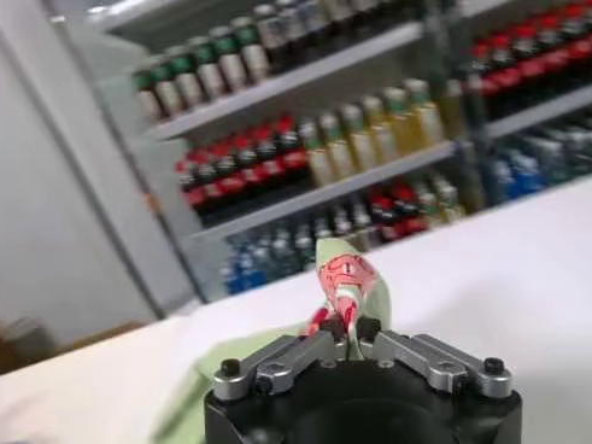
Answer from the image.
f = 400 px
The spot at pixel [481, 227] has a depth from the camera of 0.5 metres.
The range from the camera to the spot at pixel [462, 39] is 1.0 metres.
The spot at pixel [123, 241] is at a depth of 2.1 metres.
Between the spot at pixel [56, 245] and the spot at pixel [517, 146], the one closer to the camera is the spot at pixel [517, 146].
